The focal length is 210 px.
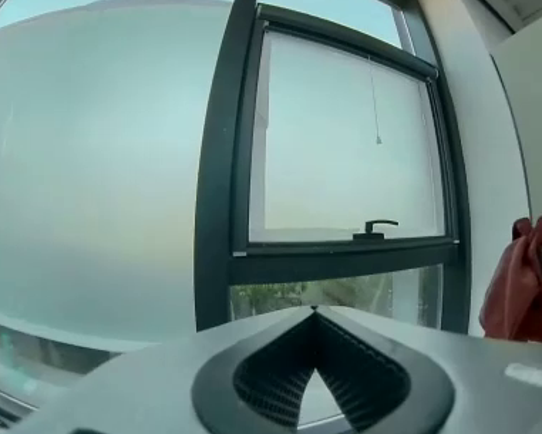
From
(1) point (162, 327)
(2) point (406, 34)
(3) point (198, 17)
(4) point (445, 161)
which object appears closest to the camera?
(1) point (162, 327)

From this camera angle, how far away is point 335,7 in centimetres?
71.3

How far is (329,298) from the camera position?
2.181 ft

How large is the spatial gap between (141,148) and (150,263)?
317 mm

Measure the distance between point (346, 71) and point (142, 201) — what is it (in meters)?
0.85

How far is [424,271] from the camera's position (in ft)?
2.70

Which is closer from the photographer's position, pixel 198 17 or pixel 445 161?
pixel 198 17

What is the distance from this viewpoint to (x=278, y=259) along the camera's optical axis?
55.2 centimetres

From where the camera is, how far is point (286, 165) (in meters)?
0.65

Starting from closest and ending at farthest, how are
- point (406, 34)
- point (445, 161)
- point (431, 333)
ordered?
point (431, 333) < point (445, 161) < point (406, 34)

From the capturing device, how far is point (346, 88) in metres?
0.71

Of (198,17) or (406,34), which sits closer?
(198,17)

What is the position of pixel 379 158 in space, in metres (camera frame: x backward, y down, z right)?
(-0.713, -0.217, 0.397)

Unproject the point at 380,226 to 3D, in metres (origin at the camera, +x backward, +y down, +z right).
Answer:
(-0.695, 0.039, 0.384)

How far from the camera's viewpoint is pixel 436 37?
68.8 cm

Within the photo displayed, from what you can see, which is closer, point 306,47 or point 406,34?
point 306,47

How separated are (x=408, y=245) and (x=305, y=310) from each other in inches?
27.49

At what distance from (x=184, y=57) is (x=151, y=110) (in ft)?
0.69

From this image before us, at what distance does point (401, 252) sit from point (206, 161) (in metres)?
0.65

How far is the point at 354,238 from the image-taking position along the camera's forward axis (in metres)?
0.64

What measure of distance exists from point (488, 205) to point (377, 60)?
73.1 centimetres

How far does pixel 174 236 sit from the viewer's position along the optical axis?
0.57 metres

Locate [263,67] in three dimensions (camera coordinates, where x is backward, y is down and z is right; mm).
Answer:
(-655, -516, -39)
